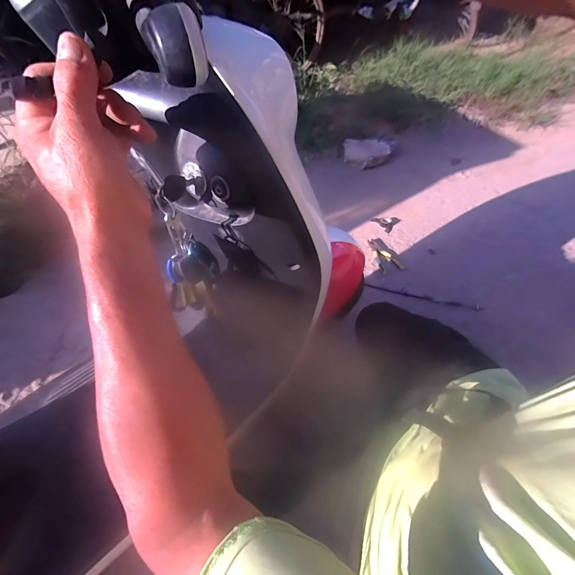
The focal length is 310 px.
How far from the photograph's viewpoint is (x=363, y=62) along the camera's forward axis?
2180 millimetres

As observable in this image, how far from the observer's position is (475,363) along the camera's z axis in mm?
630

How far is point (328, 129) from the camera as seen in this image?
1.736 metres

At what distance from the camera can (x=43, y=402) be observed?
0.593m

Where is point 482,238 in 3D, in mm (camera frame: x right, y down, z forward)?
(823, -207, 1311)

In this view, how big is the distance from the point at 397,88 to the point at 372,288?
142.4 cm

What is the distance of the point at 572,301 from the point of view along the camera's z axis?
1053mm

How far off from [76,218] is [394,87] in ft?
7.306

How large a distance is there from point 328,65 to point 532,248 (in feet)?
5.846

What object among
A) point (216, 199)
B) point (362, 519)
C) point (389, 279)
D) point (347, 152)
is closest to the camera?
point (216, 199)

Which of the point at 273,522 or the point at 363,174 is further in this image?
the point at 363,174

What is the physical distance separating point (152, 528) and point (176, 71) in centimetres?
31.4

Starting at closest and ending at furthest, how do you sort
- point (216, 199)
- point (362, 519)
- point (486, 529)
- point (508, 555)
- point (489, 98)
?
point (508, 555), point (486, 529), point (216, 199), point (362, 519), point (489, 98)

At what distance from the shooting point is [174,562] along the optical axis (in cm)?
20.8

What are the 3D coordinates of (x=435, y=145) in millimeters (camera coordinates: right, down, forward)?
(845, -808, 1769)

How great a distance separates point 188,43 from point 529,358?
3.838 feet

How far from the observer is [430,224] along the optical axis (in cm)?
139.6

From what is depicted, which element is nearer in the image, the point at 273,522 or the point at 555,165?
the point at 273,522

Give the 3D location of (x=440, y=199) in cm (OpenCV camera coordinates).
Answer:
(75.6, -43.5, 153.1)

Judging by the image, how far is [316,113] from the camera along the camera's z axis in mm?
1769

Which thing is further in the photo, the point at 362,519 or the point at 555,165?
the point at 555,165

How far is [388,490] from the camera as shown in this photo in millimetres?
448

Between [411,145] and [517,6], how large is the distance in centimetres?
171.0
